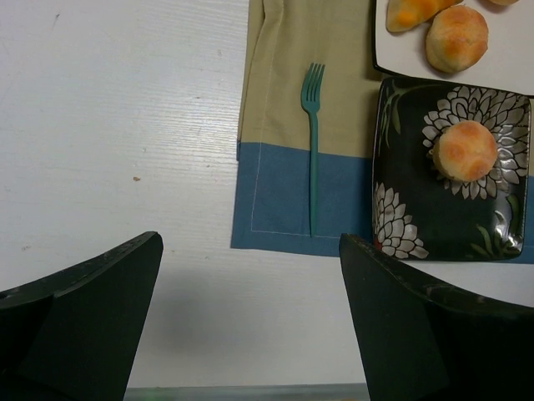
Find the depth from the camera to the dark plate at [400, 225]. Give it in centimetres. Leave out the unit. 35.7
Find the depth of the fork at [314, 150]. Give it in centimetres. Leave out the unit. 34.7
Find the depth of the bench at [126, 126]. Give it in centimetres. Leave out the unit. 31.9
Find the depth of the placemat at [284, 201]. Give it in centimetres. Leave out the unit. 34.5
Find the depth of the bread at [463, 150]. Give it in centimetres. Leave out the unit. 33.6
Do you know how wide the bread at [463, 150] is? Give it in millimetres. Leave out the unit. 63
